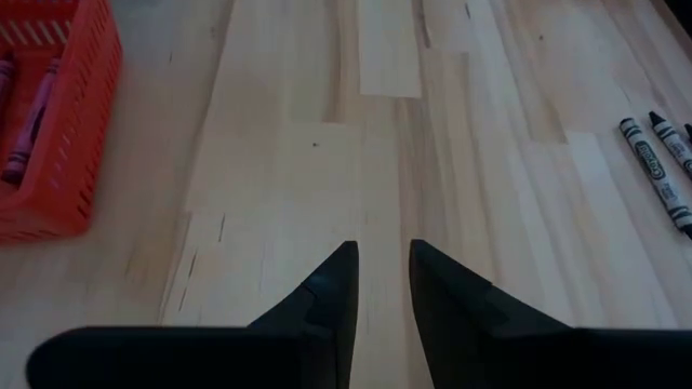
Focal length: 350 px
**What about the orange basket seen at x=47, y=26, within 530 mm of the jaw tips?**
Yes

**In the gripper frame, how far must I translate up or down so I'm aligned with the magenta crayon seen at x=17, y=161?**
Up: 13 mm

**Camera distance of the magenta crayon seen at x=17, y=161?**
167 mm

